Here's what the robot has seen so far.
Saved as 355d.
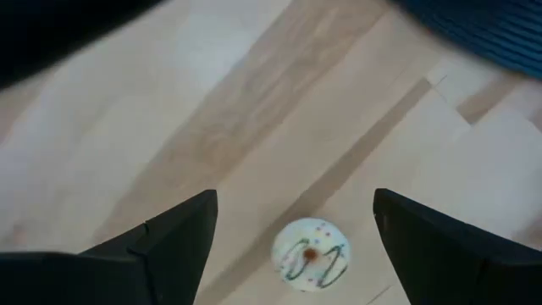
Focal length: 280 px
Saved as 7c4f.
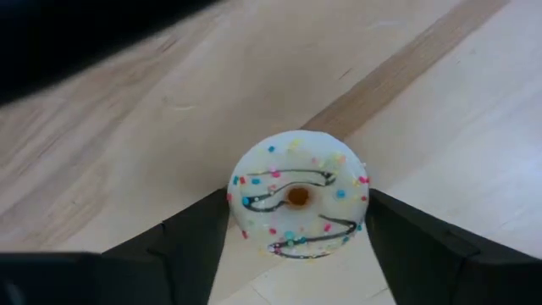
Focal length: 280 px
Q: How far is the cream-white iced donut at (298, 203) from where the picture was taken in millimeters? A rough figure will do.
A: 94 mm.
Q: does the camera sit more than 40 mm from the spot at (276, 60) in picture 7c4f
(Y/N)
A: Y.
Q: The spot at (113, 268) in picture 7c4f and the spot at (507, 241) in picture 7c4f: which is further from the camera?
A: The spot at (507, 241) in picture 7c4f.
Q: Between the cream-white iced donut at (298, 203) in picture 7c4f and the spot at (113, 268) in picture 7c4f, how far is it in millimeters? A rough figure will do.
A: 62 mm.
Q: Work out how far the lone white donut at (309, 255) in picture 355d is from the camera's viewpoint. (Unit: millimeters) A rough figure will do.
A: 183 mm.
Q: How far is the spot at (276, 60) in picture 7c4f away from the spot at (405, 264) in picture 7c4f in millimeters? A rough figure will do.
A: 76 mm.
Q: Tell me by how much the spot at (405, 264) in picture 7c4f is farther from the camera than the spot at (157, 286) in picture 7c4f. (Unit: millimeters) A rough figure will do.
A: 23 mm.
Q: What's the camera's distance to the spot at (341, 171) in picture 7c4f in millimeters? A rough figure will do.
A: 90 mm.
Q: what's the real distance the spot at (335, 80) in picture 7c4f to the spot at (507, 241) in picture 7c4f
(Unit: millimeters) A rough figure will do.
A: 116 mm.
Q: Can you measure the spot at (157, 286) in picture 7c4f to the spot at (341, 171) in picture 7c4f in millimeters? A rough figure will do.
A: 62 mm.
